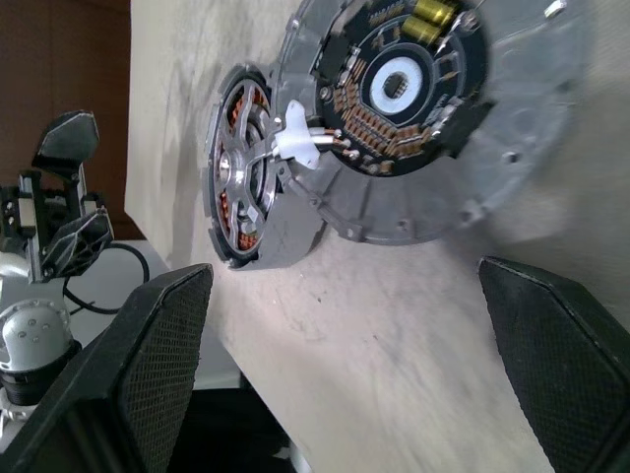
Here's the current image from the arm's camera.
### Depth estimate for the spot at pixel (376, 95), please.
0.117 m.

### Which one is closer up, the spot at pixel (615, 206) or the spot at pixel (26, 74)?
The spot at pixel (615, 206).

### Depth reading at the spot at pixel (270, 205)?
0.157 m.

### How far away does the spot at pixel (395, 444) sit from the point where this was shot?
0.144 m.

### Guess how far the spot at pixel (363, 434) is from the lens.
0.158 m.

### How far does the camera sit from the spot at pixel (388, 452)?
0.146 m.

